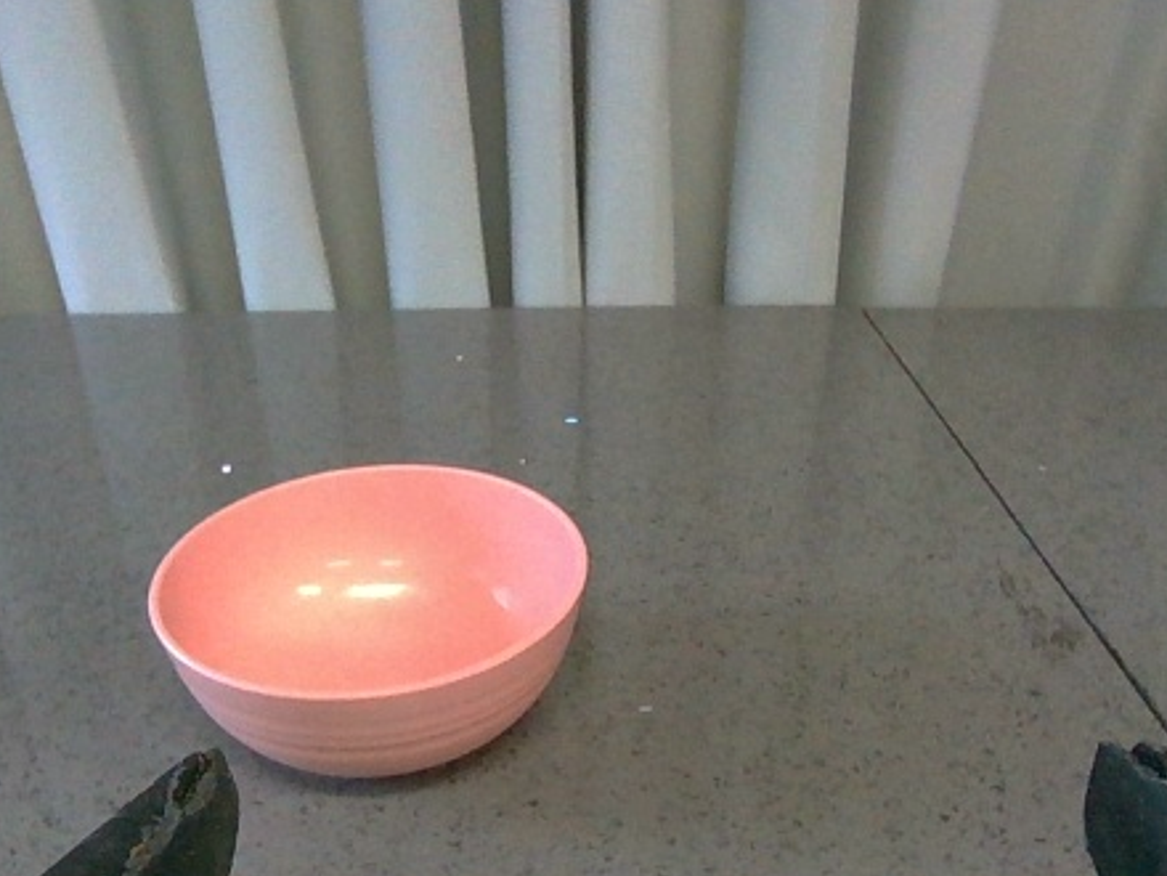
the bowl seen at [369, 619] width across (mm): 122
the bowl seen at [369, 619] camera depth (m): 0.389
